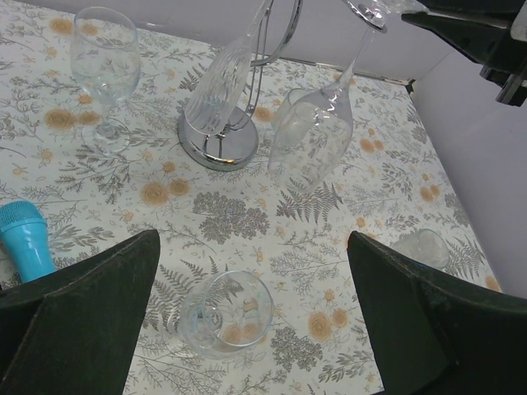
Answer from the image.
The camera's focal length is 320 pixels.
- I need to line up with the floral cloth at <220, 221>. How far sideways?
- 5.8 cm to the left.
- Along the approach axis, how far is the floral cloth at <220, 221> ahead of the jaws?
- 22.0 cm.
